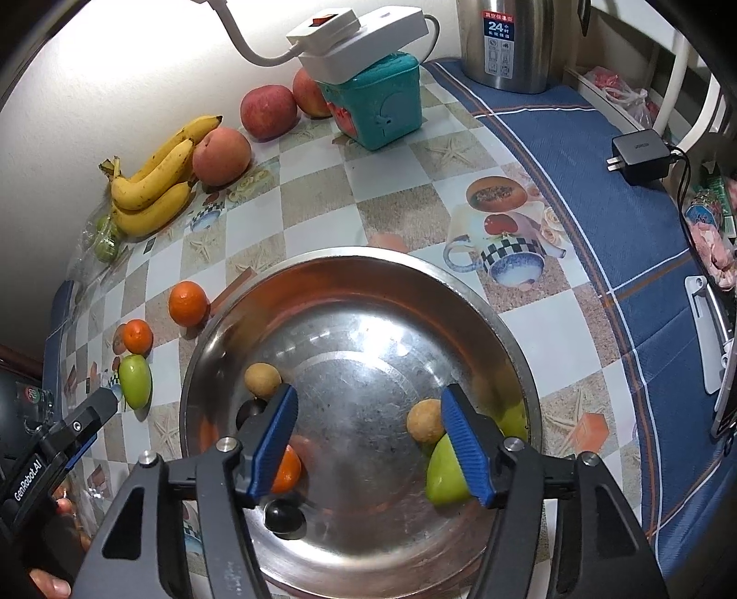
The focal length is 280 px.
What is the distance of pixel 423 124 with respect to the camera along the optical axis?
0.801 ft

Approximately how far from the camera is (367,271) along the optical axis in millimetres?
177

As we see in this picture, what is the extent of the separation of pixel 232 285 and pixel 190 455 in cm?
14.9

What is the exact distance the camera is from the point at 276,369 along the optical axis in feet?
0.647

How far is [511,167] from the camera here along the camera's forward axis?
0.203 m

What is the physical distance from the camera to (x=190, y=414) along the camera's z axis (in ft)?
0.564

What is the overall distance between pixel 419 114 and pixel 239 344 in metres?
0.268

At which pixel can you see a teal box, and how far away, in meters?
[377, 105], 0.194 meters

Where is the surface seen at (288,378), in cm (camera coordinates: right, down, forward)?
(-5.6, 4.4, 19.4)

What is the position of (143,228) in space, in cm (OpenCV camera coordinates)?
(-30.8, -12.2, 28.5)

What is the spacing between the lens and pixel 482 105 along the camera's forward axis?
0.785 ft

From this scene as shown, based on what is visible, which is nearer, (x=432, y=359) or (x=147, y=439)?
(x=432, y=359)

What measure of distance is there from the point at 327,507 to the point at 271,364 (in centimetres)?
11.2

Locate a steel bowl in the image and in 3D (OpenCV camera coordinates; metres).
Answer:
(506, 340), at (0.074, 0.013, 0.137)

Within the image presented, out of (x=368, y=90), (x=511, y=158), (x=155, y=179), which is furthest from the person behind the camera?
(x=155, y=179)

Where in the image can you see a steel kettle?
(506, 41)

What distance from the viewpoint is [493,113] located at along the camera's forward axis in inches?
9.11

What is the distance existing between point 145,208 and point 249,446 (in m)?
0.383

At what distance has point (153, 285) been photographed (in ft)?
0.867

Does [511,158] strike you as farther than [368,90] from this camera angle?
Yes

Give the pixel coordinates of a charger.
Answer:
(640, 155)
